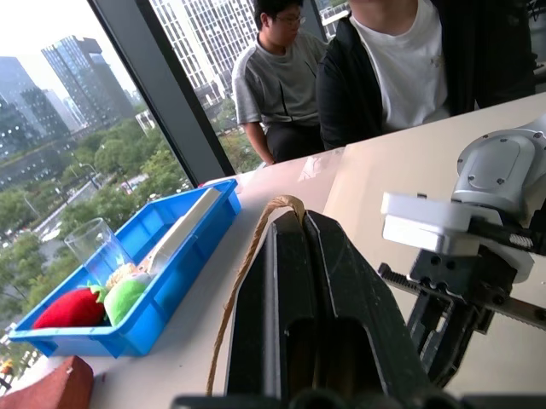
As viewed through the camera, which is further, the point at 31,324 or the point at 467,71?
the point at 467,71

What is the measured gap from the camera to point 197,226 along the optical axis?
0.52m

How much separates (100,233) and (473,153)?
0.50 metres

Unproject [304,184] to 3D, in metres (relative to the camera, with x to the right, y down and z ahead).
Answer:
(0.065, -0.047, 0.634)

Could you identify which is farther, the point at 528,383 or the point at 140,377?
the point at 140,377

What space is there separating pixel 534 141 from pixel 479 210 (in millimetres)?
81

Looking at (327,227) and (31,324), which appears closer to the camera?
(327,227)

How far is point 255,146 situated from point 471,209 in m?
1.21

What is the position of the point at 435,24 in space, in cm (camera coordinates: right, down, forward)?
(38.9, -43.6, 78.1)

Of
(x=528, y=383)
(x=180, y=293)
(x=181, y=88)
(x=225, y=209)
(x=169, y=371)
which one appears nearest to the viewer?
(x=528, y=383)

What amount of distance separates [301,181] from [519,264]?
0.47 m

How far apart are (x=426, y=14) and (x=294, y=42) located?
61.5 cm

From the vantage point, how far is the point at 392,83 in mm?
829

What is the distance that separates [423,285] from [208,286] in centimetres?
32.6

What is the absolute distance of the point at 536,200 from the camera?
196mm

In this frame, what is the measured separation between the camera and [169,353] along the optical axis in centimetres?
39.0

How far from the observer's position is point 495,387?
0.720 ft

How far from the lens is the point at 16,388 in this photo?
1.410ft

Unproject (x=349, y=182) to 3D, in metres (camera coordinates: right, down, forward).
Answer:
(0.132, -0.044, 0.560)

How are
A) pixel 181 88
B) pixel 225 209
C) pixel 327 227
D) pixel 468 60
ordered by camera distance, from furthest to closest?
1. pixel 181 88
2. pixel 468 60
3. pixel 225 209
4. pixel 327 227

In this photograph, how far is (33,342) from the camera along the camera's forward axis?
1.498 feet

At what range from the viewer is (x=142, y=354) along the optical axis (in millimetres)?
403

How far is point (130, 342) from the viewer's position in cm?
39.3
